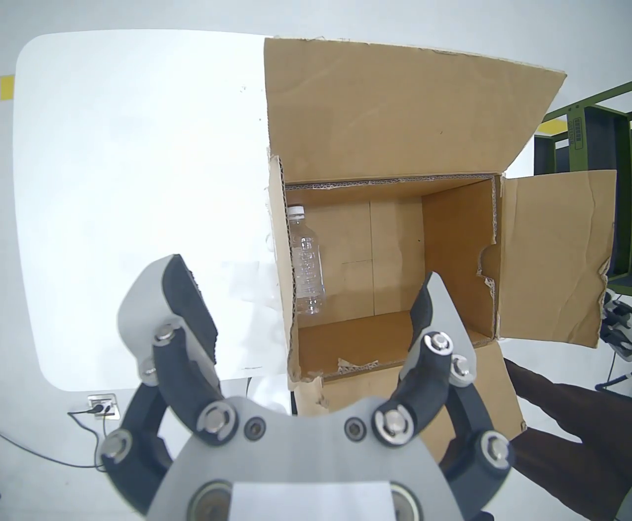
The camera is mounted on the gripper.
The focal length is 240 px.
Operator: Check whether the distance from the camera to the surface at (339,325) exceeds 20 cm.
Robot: Yes
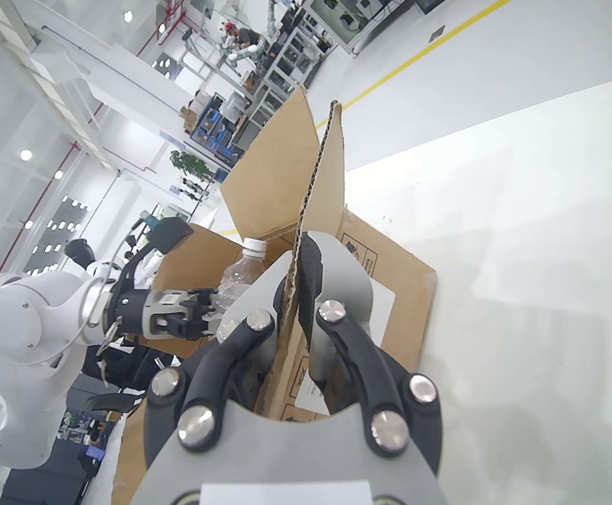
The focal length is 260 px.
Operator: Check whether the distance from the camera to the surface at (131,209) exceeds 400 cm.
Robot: Yes
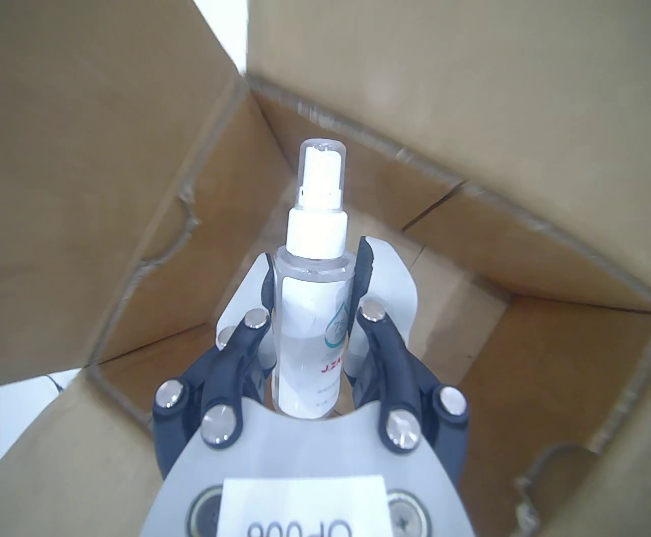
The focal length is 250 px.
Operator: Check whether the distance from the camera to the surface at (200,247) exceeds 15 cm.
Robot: Yes
